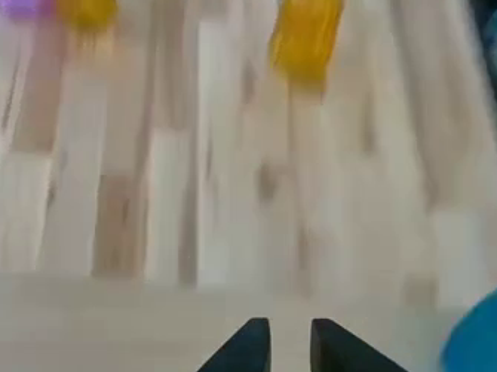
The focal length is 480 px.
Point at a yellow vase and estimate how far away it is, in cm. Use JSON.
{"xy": [306, 36], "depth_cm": 46.0}
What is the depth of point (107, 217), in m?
0.42
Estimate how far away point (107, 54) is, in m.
0.49
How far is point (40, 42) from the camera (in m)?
0.48
